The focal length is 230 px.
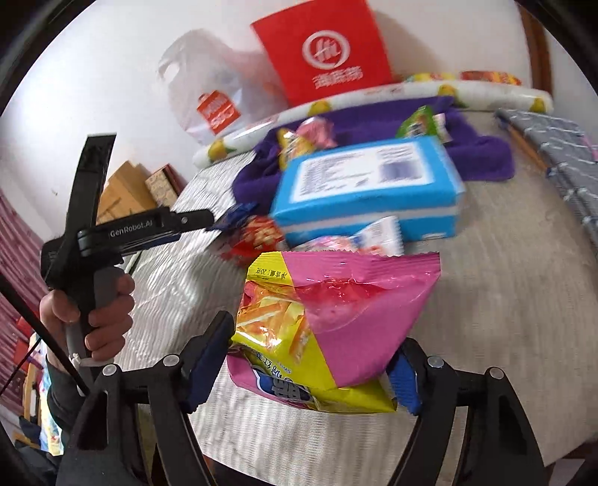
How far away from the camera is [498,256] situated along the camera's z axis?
14.5 centimetres

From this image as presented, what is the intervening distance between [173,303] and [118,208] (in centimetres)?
96.7

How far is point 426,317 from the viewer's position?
147 mm

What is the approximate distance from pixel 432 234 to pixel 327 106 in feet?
1.06

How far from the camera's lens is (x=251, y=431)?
13.7cm

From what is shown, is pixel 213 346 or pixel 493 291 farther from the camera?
pixel 493 291

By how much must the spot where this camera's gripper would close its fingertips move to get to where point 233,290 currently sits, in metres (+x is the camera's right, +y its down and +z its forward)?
(-0.074, 0.001, 0.101)

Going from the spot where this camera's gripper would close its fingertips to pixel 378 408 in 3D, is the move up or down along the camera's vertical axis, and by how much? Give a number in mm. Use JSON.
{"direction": "down", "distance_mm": 29}

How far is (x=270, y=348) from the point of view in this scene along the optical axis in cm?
8.4

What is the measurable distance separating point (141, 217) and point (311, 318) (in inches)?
5.58

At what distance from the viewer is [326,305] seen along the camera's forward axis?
84 mm

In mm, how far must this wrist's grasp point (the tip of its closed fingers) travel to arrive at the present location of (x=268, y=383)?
45

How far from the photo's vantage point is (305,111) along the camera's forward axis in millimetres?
378

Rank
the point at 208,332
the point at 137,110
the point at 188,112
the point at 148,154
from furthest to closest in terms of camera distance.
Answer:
the point at 148,154, the point at 137,110, the point at 188,112, the point at 208,332

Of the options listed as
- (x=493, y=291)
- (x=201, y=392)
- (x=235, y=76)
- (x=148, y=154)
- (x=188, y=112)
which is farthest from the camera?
(x=148, y=154)

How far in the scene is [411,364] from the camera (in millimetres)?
73

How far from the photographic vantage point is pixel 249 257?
0.681 ft

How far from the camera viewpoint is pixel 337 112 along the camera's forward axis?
36.0cm

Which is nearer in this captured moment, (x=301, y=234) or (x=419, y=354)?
(x=419, y=354)

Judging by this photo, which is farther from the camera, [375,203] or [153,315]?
[153,315]

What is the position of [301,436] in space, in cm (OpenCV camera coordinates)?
(-0.1, 12.8, 12.5)

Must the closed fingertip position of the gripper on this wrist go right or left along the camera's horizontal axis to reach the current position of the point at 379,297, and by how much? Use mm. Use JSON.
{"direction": "right", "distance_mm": 27}

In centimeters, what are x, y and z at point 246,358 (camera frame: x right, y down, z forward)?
(-2.7, 4.8, 9.7)

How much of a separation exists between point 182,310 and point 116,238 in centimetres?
14.4

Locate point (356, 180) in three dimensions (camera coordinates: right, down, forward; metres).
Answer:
(0.042, -0.060, 0.175)

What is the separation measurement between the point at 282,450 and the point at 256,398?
0.05 m

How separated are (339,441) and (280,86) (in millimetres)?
621
